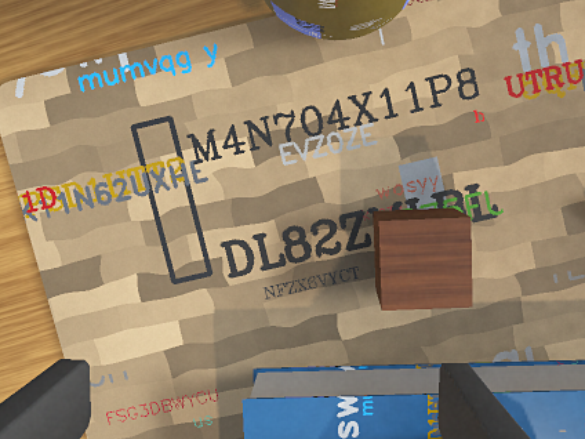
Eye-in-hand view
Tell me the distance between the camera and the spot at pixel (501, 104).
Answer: ~24 cm
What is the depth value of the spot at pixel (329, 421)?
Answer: ~23 cm
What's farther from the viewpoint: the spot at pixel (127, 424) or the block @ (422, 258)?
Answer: the spot at pixel (127, 424)
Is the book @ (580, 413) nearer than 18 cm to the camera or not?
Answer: no
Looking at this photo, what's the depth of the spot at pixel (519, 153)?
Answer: ~24 cm
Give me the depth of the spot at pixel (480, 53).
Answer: ~24 cm
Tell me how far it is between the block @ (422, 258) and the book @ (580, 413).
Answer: ~8 cm
